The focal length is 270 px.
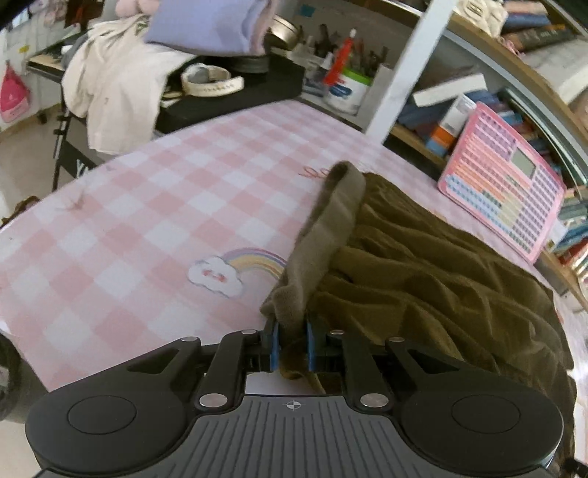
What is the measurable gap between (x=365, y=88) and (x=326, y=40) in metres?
0.217

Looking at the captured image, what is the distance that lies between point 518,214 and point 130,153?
0.664m

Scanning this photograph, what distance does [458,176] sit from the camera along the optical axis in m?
0.435

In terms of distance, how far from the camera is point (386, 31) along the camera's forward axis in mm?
545

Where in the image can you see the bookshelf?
(514, 73)

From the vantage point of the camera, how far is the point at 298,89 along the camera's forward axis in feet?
1.687

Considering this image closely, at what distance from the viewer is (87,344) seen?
0.121m

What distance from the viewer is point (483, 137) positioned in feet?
1.321

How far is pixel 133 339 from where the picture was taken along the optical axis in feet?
0.447

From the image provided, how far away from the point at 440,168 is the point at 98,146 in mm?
656

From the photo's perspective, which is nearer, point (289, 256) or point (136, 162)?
point (289, 256)

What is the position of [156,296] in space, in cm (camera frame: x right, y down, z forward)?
(-8.9, 2.7, 16.0)

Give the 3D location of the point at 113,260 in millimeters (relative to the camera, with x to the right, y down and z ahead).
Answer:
(-127, 5, 162)

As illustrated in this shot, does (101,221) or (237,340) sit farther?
(101,221)

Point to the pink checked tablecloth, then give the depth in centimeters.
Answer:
(147,220), 19.5 centimeters

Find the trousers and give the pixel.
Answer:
[433, 279]

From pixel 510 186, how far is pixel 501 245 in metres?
0.123

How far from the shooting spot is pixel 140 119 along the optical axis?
301 millimetres

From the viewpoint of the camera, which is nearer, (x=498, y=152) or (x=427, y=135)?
(x=498, y=152)

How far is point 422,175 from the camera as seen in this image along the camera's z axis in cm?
47.1
